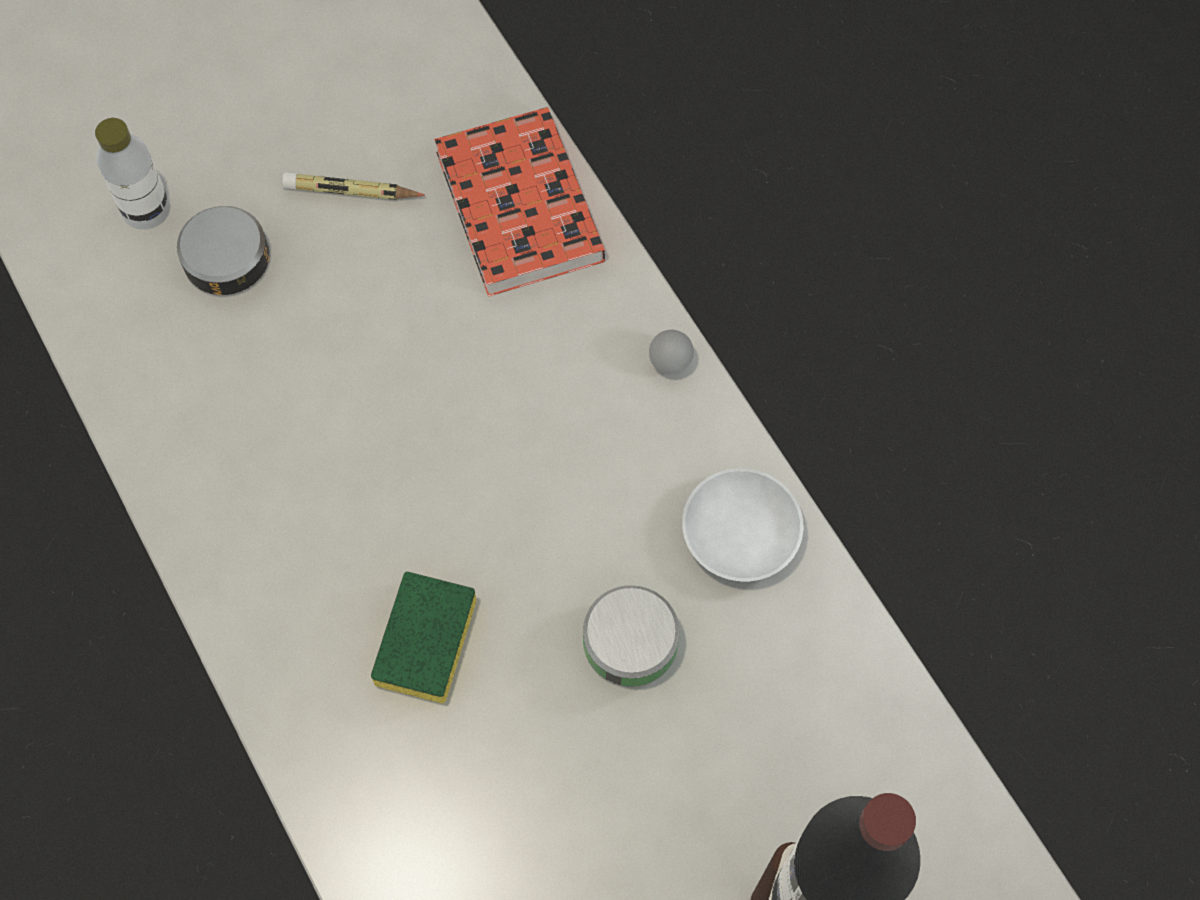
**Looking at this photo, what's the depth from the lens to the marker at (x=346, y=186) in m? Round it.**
The depth of the marker at (x=346, y=186) is 1.7 m.

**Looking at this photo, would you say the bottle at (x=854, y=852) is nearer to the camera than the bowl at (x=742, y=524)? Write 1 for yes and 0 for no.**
1

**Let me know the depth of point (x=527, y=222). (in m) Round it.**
Point (x=527, y=222) is at a depth of 1.7 m.

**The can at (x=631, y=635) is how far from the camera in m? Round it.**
The can at (x=631, y=635) lies at roughly 1.5 m from the camera.

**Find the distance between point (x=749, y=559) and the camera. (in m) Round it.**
The range from the camera to point (x=749, y=559) is 1.6 m.

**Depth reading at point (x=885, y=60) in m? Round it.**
Point (x=885, y=60) lies at roughly 2.6 m from the camera.

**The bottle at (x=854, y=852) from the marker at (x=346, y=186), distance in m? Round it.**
From the bottle at (x=854, y=852) to the marker at (x=346, y=186) it is 0.9 m.

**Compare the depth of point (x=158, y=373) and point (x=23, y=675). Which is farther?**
Of point (x=158, y=373) and point (x=23, y=675), the one farther from the camera is point (x=23, y=675).

